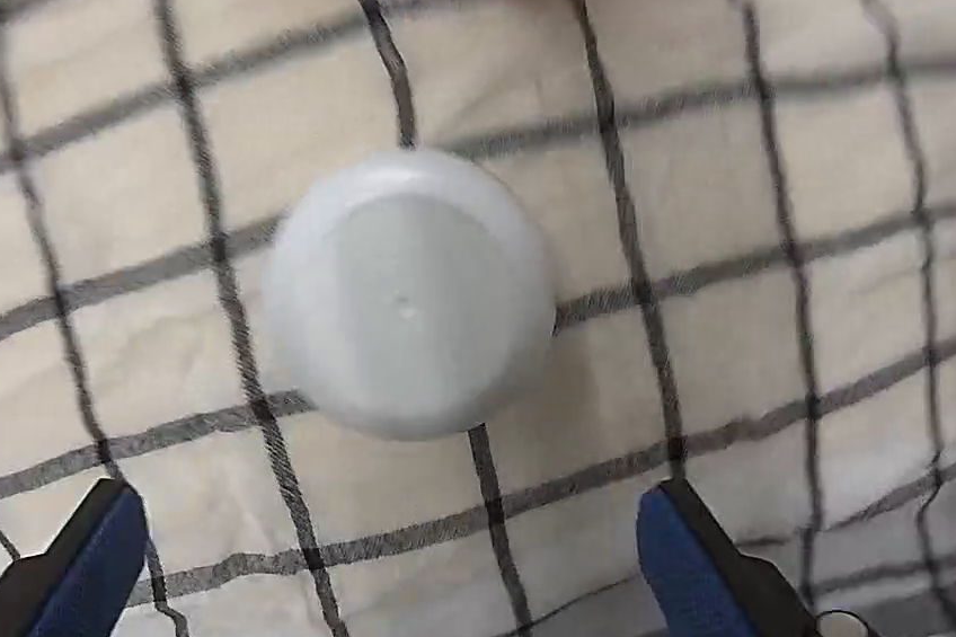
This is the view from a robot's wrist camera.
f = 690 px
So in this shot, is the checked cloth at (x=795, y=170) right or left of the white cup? right
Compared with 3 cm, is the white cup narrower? no
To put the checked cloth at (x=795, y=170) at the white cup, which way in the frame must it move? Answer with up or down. down
